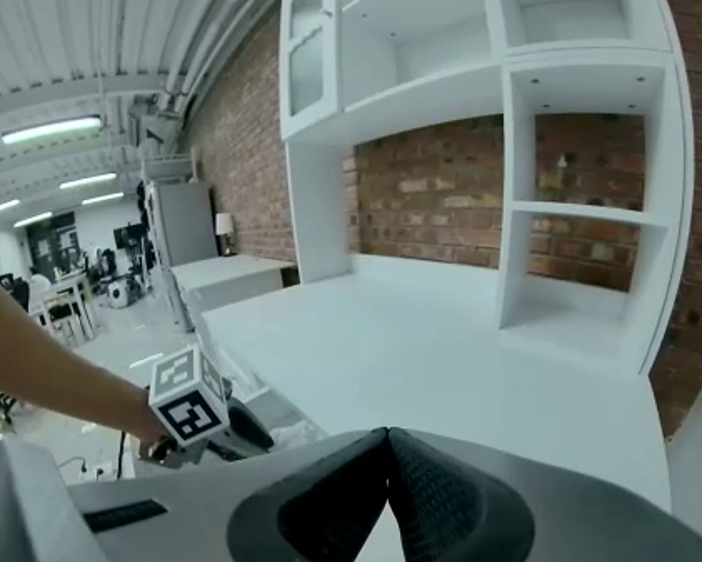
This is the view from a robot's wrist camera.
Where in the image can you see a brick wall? <572, 139>
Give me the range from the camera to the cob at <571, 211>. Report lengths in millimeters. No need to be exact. Not in view.
